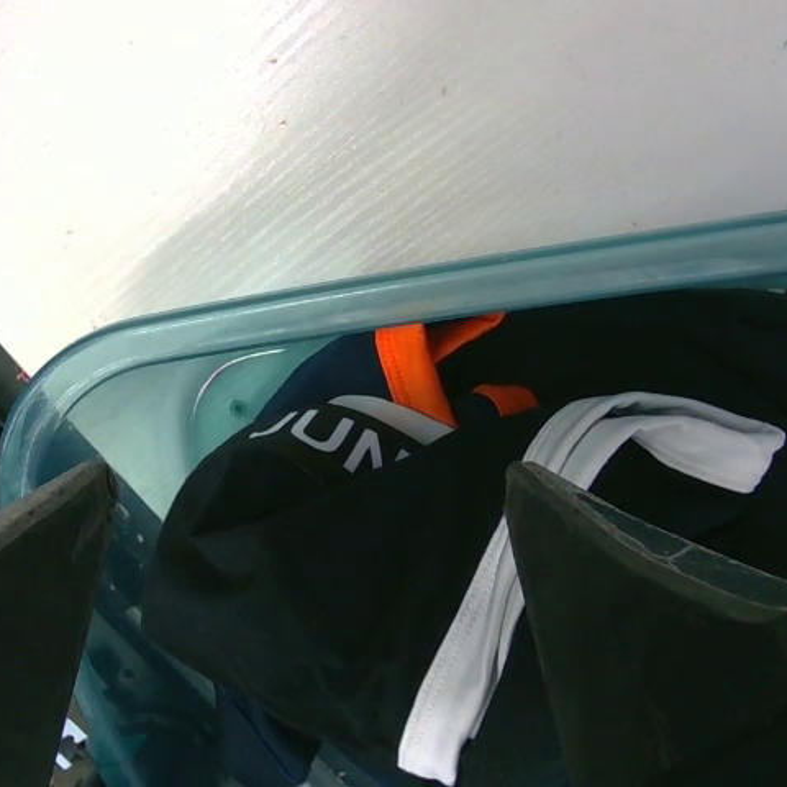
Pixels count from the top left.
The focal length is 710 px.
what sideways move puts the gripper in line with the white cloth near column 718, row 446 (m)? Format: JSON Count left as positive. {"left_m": -0.110}
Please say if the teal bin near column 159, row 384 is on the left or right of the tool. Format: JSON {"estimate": "left"}
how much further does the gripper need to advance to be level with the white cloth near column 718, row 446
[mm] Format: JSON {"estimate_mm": 27}
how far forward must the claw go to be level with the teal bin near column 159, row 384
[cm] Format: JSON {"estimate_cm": 11.6}
